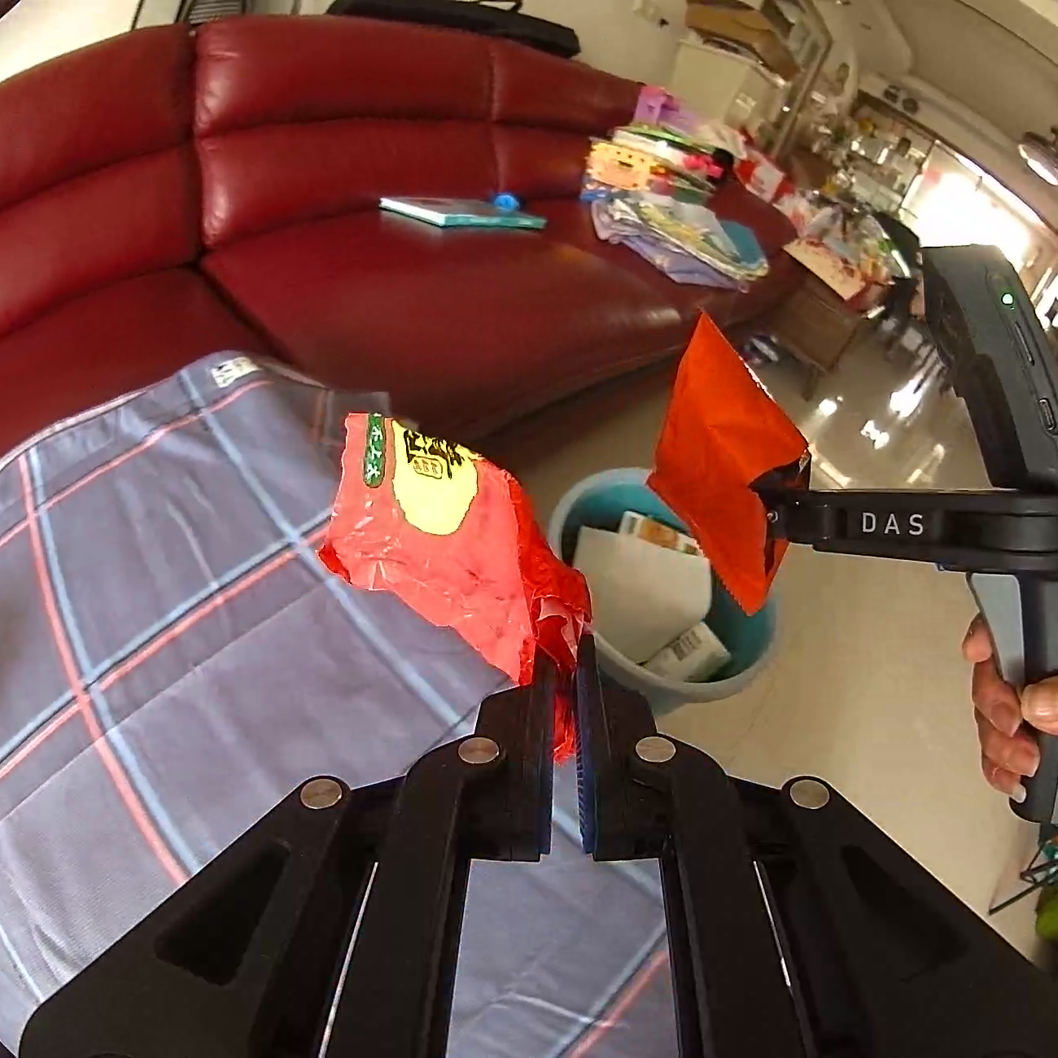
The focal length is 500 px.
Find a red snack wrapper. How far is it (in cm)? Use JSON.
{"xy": [444, 546], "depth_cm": 14.2}
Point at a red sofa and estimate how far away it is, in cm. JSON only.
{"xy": [412, 310], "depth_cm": 58.6}
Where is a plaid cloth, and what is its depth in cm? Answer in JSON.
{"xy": [168, 611], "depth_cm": 22.1}
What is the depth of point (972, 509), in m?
0.10
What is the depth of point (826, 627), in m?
1.04
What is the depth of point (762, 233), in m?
1.30
